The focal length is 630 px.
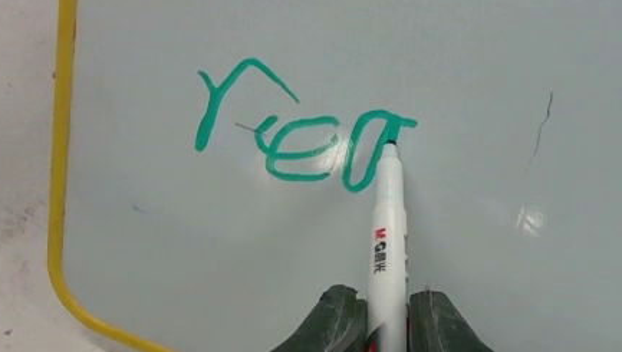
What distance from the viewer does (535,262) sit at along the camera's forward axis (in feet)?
0.612

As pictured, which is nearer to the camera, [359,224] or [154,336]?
[359,224]

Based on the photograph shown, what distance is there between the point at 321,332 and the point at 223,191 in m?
0.118

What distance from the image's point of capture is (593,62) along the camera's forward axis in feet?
0.534

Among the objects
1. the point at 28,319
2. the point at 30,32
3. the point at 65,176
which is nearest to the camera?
the point at 65,176

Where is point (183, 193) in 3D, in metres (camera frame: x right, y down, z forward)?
(-0.043, 0.006, 0.224)

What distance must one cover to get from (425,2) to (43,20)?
0.850 feet

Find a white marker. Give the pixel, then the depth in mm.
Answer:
(387, 219), 160 mm

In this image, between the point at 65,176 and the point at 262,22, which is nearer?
the point at 262,22

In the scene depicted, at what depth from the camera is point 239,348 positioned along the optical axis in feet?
0.788

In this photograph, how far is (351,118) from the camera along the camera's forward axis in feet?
0.635

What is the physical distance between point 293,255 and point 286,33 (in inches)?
2.90

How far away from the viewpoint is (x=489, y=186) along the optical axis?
184mm

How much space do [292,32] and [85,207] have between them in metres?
0.107

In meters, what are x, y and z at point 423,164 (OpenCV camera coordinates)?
(0.035, -0.003, 0.190)

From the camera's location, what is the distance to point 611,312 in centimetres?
18.3

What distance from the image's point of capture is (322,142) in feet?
0.655

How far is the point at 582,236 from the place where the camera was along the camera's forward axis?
0.178 metres
